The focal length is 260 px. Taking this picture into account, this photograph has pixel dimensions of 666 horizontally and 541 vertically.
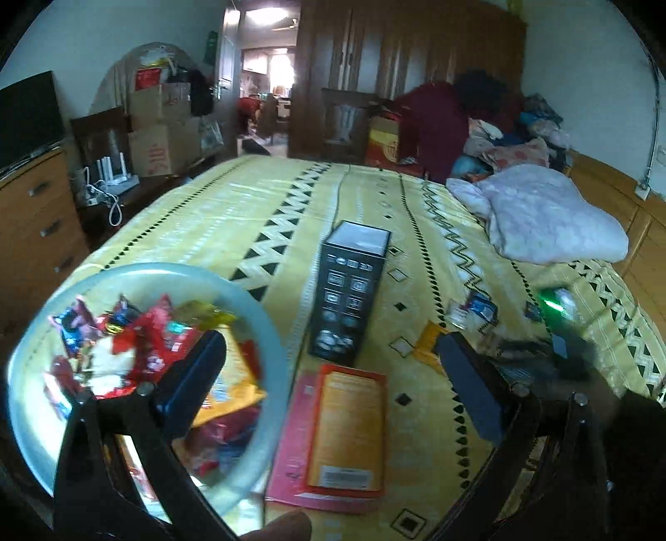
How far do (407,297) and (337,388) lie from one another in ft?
1.009

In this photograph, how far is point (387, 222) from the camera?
74.4 cm

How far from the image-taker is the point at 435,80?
57.25 inches

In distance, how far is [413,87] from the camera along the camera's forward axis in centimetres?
153.1

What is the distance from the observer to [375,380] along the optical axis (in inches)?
9.68

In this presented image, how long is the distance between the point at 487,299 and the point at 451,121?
134.2 cm

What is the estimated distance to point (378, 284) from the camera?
280 millimetres

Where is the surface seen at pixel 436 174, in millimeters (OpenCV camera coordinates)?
(704, -589, 1489)

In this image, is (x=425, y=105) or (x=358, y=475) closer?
(x=358, y=475)

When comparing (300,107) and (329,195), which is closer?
(329,195)

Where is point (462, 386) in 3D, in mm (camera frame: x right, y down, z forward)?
(51, 46, 80)

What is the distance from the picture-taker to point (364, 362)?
363 millimetres

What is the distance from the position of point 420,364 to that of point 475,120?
1643mm

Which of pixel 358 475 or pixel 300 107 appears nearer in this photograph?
pixel 358 475

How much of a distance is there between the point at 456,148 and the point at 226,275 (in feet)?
5.146

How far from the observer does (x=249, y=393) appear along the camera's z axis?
7.51 inches

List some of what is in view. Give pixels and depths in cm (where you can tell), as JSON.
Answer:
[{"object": "red snack packets", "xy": [142, 346], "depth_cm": 18.6}, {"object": "clear bowl", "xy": [267, 333]}]

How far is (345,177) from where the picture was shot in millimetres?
1003
